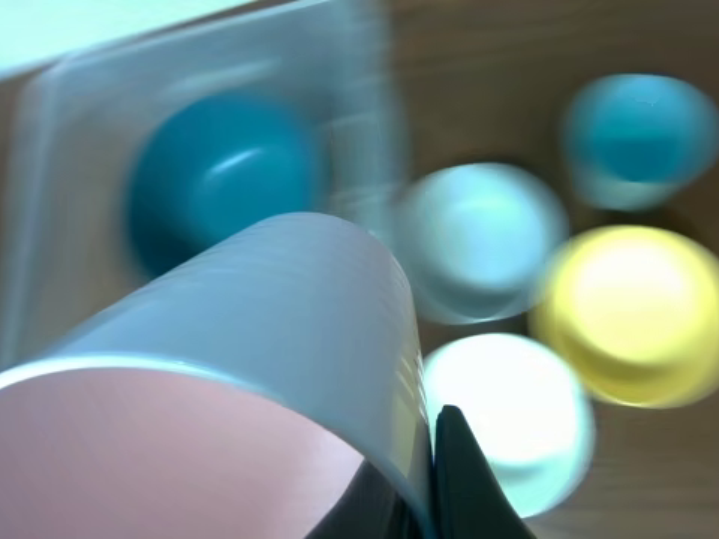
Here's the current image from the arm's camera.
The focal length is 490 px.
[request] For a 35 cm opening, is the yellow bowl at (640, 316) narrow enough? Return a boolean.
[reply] True
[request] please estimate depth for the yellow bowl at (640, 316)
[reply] Approximately 35.9 cm
